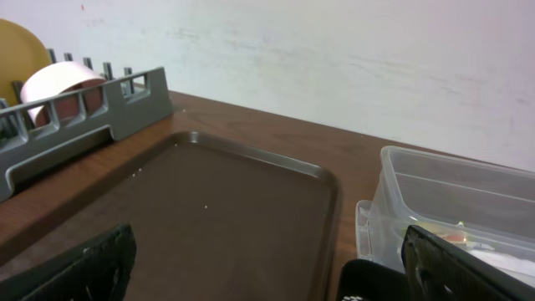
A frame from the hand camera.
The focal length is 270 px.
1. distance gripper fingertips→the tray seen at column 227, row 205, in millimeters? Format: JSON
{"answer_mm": 262}
